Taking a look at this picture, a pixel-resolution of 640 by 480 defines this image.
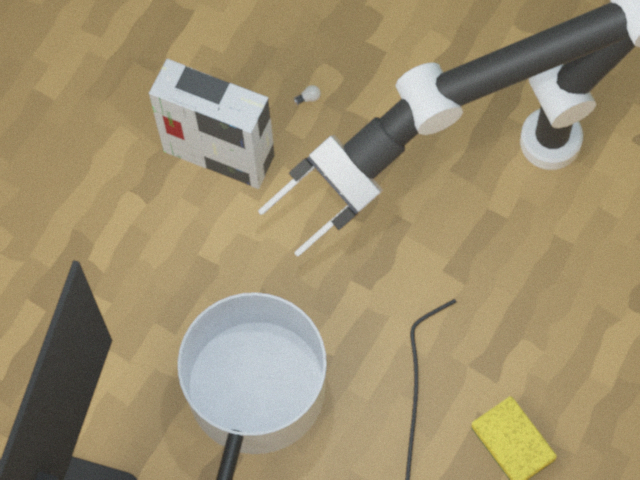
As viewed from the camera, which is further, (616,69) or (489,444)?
(616,69)

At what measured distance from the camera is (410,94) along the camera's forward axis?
249.7 centimetres

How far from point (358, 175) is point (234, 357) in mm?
316

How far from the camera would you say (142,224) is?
2.681 metres

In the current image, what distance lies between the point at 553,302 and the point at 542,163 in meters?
0.208

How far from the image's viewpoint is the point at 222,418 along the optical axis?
8.435ft

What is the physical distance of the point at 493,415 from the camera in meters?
2.543

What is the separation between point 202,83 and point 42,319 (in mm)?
416

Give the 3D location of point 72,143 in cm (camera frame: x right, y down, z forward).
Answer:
(-36.7, -14.3, 272.9)

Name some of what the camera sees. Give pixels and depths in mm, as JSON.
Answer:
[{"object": "pot", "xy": [253, 375], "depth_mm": 2592}, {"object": "sponge", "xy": [513, 441], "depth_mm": 2529}]

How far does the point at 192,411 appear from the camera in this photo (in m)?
2.525

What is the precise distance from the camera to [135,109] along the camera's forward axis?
2746 millimetres

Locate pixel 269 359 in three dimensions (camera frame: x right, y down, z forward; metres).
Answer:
(-0.071, 0.169, 2.600)

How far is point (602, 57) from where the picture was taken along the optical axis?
2451 mm

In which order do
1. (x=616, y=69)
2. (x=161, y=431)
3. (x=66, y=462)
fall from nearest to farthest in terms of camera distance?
(x=66, y=462) < (x=161, y=431) < (x=616, y=69)

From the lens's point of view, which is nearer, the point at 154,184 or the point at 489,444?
the point at 489,444

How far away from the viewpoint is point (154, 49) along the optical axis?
9.122ft

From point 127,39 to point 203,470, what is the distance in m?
0.679
